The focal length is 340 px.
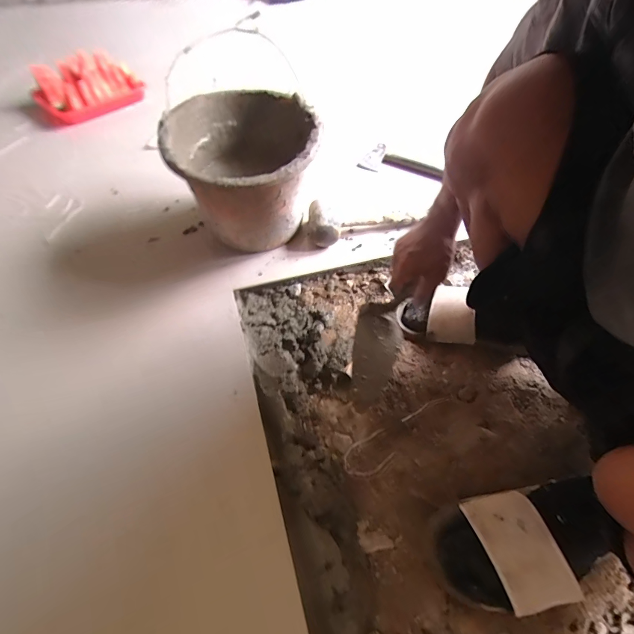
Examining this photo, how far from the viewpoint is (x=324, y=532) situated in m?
0.408

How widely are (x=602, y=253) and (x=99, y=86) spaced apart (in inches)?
46.09

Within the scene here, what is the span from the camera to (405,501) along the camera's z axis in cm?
44.5

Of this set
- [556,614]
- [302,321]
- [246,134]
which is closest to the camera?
[556,614]

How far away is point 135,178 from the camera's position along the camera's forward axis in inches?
33.02

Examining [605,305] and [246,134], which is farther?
[246,134]

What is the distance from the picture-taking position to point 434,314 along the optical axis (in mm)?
574

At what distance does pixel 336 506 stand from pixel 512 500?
21.4cm

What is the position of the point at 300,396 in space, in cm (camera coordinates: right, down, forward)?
(-2.6, 12.2, 52.0)

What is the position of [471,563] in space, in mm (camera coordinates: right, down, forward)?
(173, 276, 378)

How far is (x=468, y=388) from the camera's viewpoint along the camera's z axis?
0.523 meters

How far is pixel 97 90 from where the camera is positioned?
0.901 meters

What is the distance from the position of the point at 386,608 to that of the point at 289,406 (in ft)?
0.861

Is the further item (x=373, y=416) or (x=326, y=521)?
(x=373, y=416)

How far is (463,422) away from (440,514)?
138 millimetres

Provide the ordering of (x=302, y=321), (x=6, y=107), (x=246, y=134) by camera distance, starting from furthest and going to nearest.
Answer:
(x=6, y=107)
(x=246, y=134)
(x=302, y=321)

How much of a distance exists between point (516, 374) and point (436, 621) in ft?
1.167

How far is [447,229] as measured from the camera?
439mm

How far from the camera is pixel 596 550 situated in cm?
37.8

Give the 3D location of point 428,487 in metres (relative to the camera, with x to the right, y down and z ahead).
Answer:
(0.150, 0.229, 0.452)

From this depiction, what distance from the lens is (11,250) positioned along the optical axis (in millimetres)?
699

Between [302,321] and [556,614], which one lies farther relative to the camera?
[302,321]

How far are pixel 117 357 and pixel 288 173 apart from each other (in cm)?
38.8
